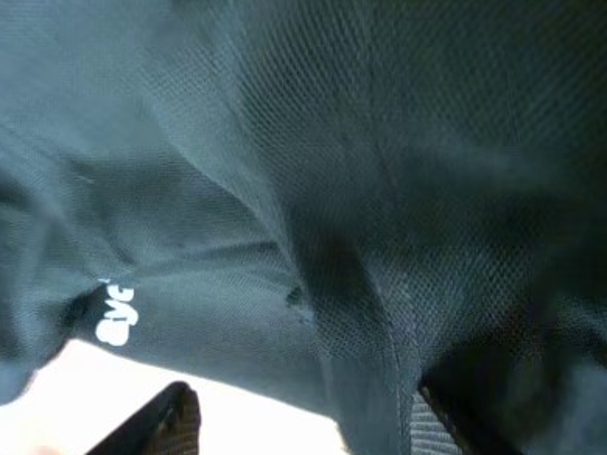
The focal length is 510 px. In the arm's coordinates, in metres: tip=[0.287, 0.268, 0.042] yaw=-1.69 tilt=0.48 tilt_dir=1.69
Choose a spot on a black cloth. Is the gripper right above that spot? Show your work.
Black cloth: pixel (413, 162)
Where the gripper would land: (340, 350)
Offset right in the image ≈ 0.010 m
Offset up in the image ≈ 0.044 m
Image right, in the arm's axes = (cos(yaw), sin(yaw)) = (cos(-1.69), sin(-1.69)) = (-0.119, -0.993)
Image up, in the arm's axes = (-sin(yaw), cos(yaw)) = (0.993, -0.119)
Move = offset right * image right + offset up * image up = 0.010 * (-0.119, -0.993) + 0.044 * (0.993, -0.119) = (0.043, -0.015) m
Target = tip + move = (0.287, 0.268) + (0.043, -0.015) = (0.330, 0.253) m
Length of the move = sqrt(0.043^2 + (-0.015)^2) = 0.046 m
Lined up (within 0.02 m)? 0.046 >= 0.02, so no
